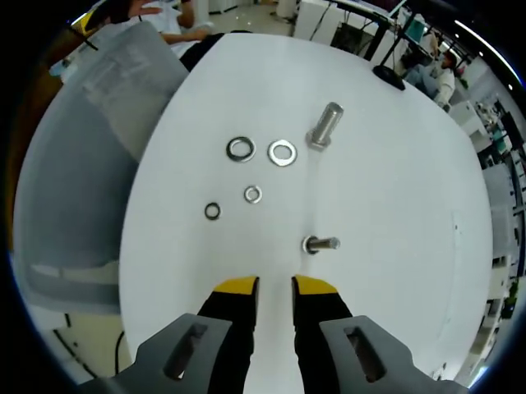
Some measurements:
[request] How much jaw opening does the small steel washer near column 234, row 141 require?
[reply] 3.4 centimetres or so.
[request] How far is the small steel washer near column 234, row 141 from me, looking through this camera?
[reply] Approximately 20.2 centimetres.
